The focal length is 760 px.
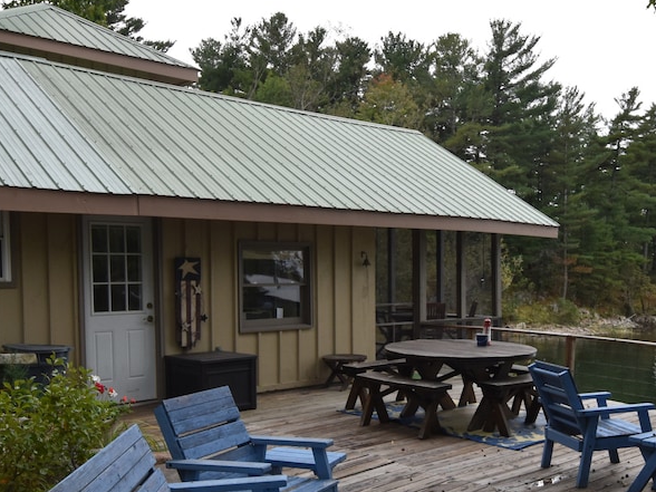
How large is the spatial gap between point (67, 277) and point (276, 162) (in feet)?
9.72

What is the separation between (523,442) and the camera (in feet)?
21.3

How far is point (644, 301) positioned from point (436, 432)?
31.1m

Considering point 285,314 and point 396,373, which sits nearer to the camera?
point 396,373

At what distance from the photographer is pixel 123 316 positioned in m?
7.98

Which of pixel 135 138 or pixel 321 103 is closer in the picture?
pixel 135 138

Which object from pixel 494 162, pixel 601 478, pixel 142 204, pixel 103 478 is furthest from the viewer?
pixel 494 162

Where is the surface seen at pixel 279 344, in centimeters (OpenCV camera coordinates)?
(-59, 122, 929)

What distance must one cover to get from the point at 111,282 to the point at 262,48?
90.6 feet

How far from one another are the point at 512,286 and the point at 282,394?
81.0ft

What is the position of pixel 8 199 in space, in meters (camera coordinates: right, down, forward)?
(-2.63, -0.37, 6.44)

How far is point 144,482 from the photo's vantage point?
3.08m

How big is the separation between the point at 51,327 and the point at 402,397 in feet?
11.9

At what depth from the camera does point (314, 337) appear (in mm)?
9698

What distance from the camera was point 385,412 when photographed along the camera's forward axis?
23.4 feet

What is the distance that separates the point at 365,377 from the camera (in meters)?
7.17

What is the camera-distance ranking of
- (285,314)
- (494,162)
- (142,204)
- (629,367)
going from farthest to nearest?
(494,162), (629,367), (285,314), (142,204)

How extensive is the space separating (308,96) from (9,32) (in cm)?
2137

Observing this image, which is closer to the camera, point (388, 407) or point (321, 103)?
point (388, 407)

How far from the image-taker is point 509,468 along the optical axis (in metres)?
5.69

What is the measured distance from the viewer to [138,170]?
25.4ft

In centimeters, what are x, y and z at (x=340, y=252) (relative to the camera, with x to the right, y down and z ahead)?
(18, 10, 1012)

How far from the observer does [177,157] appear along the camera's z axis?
27.6 feet
